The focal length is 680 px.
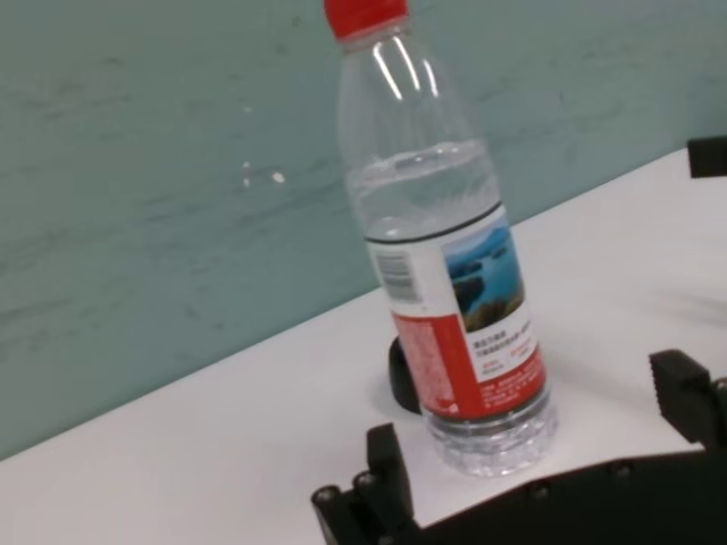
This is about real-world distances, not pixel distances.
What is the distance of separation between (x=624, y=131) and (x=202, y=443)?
0.526m

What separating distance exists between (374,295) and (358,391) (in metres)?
0.168

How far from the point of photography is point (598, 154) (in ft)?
2.307

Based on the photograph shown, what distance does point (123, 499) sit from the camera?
41.1cm

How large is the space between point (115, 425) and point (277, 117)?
0.268m

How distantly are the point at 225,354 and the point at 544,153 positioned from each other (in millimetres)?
362

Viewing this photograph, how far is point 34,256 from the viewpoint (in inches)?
19.55

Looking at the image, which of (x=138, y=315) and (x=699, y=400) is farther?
(x=138, y=315)

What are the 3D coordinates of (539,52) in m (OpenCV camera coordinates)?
(0.157, -0.218, 0.645)

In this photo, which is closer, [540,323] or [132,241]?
[540,323]

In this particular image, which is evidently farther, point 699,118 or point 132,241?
point 699,118

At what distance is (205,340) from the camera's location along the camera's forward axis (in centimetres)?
56.3

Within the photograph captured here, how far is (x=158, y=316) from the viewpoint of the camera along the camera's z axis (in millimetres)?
543

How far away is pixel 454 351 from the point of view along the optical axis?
0.986 ft

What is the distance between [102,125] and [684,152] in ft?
1.895

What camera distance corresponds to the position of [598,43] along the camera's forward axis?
0.672 m

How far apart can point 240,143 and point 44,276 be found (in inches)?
6.91

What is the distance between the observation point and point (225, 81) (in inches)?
20.74

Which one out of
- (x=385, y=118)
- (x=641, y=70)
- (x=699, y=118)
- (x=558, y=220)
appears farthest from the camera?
(x=699, y=118)

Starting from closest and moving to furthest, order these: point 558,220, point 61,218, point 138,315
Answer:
1. point 61,218
2. point 138,315
3. point 558,220

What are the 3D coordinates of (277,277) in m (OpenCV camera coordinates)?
(-0.080, -0.006, 0.580)

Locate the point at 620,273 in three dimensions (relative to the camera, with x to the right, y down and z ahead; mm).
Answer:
(182, -9, 501)

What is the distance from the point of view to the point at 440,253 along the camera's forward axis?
28.4cm
